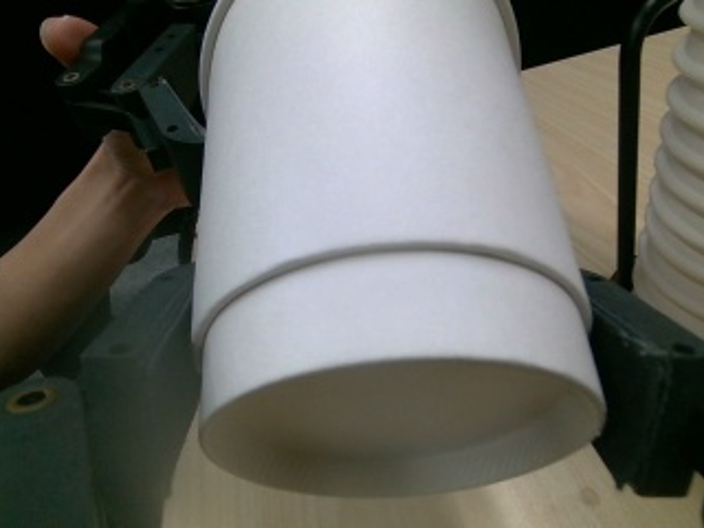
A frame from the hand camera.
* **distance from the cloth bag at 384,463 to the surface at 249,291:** Not visible
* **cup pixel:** 372,166
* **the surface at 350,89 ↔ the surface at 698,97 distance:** 12.4 centimetres
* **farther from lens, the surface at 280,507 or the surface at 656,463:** The surface at 280,507
